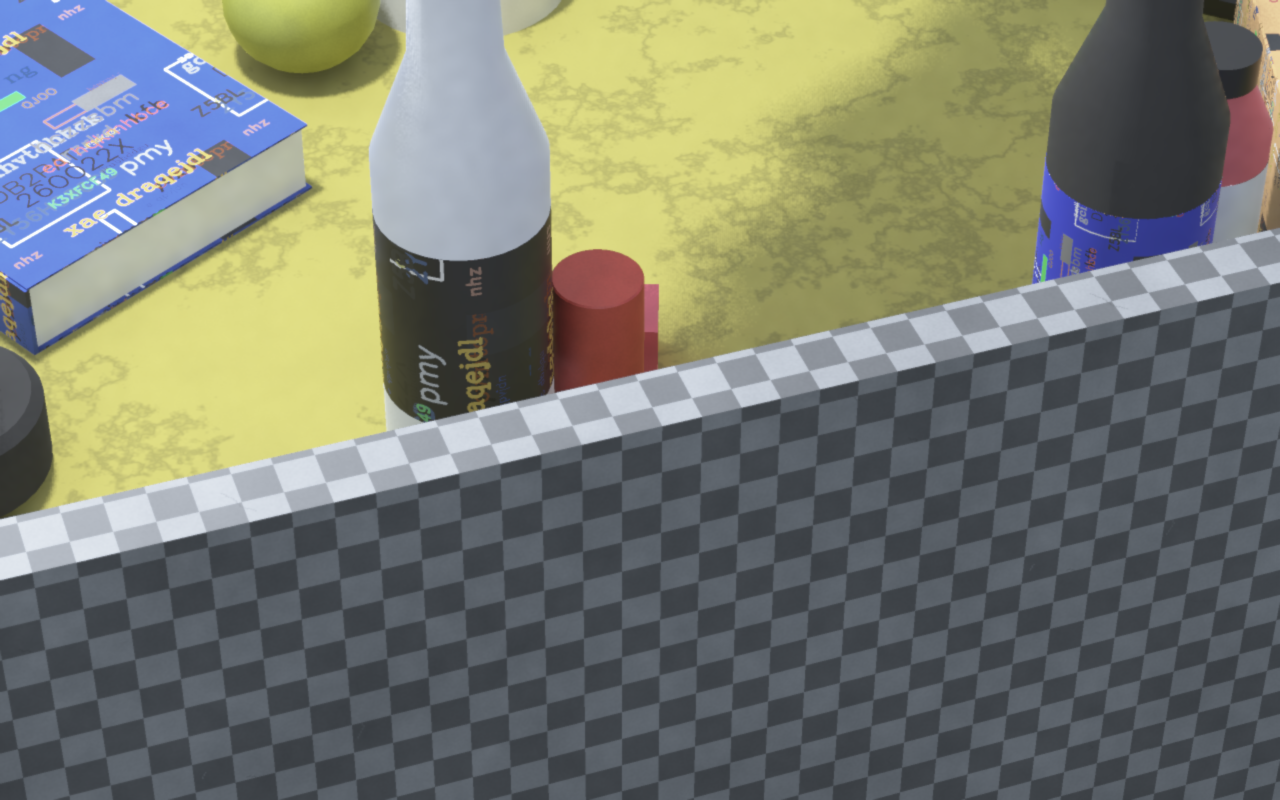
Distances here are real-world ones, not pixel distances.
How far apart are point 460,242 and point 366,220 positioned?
0.694 ft

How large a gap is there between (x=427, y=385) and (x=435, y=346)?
1.9cm

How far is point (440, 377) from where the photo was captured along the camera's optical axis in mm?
1120

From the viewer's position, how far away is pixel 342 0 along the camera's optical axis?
52.05 inches

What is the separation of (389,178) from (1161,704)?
312mm

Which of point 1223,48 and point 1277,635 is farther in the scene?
point 1223,48

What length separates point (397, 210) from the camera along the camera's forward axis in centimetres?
108.0

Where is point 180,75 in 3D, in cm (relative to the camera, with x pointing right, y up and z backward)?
(-18.2, 12.8, -130.2)

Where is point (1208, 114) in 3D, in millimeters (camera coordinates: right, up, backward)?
(188, 94, -1089)

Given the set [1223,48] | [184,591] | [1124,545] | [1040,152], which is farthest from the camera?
[1040,152]

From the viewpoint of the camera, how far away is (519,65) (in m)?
1.362

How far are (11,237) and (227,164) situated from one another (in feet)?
0.290

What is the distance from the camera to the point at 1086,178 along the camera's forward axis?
110.0 centimetres

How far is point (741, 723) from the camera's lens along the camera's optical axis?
881 mm

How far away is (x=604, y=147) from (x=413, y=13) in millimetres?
282

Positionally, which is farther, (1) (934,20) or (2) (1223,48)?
(1) (934,20)

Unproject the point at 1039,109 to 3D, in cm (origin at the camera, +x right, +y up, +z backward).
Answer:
(16.3, 11.8, -134.0)

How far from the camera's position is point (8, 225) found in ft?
4.039

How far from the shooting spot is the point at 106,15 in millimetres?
1333

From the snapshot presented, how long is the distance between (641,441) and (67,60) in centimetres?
57.6

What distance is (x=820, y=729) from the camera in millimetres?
894

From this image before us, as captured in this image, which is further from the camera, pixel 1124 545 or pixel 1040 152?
pixel 1040 152

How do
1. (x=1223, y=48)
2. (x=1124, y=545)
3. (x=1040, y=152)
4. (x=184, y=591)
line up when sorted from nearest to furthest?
(x=184, y=591)
(x=1124, y=545)
(x=1223, y=48)
(x=1040, y=152)
